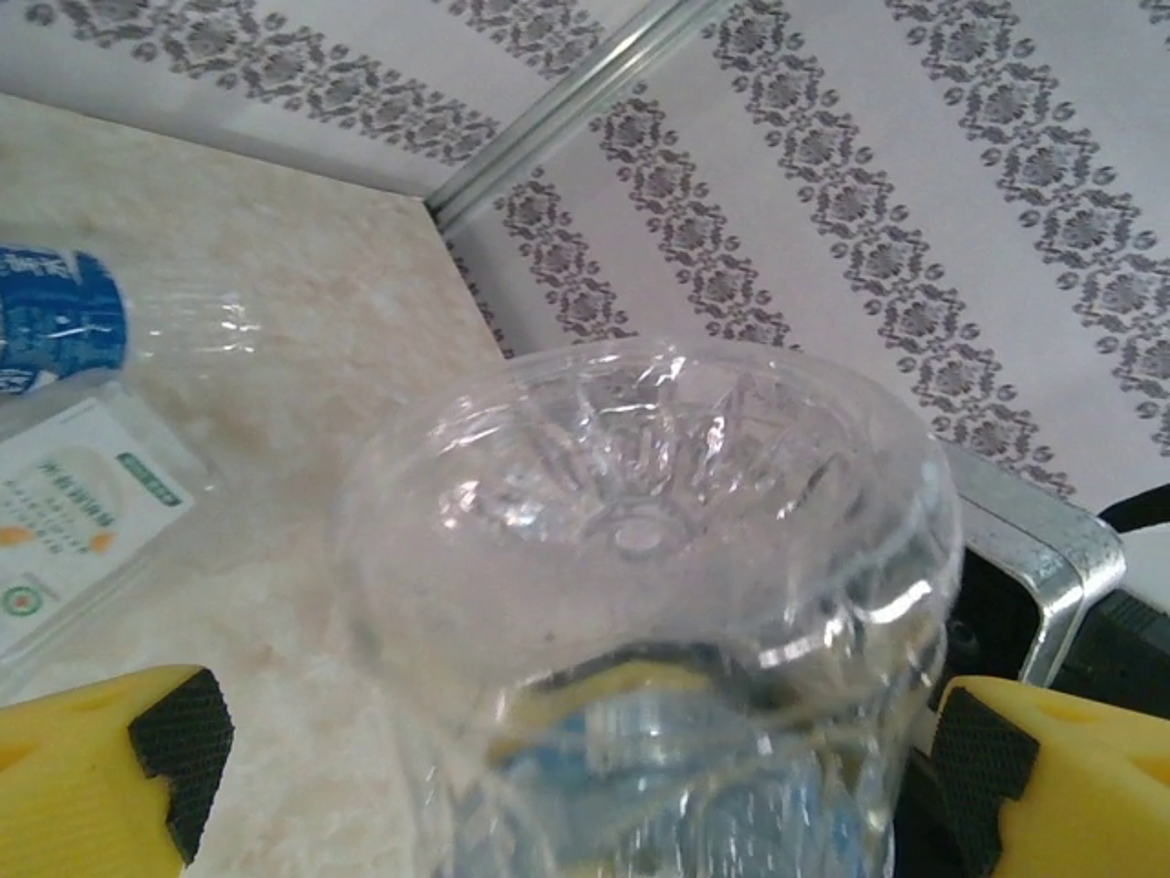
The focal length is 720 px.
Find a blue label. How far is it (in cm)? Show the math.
Pixel: (63, 311)
Opposite edges: (63, 253), (63, 377)
Apparent size = 377 - 253 = 124 px
Actual size ≈ 5.3 cm
Depth = focal length * actual size / apparent size = 720 * 5.3 / 124 = 30.8 cm
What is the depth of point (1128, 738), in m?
0.069
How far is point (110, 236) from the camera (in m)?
0.405
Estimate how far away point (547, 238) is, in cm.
76.1
